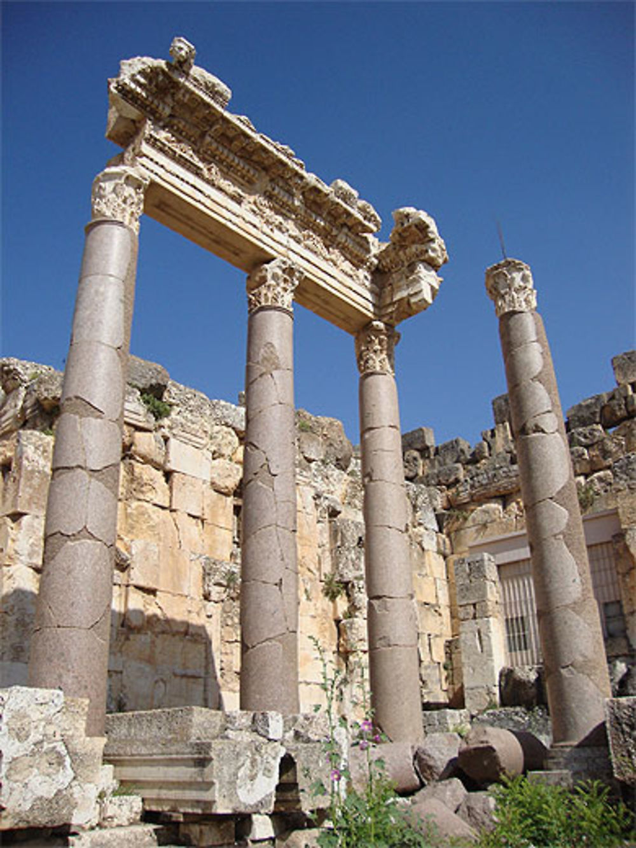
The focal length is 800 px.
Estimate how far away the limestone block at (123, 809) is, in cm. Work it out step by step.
Edges: (100, 810), (142, 810)
Actual span ≈ 34.1 cm
Span in the image = 142 − 100 = 42 px
Depth = focal length × actual span / span in the image = 800 × 34.1 / 42 = 649.5 cm
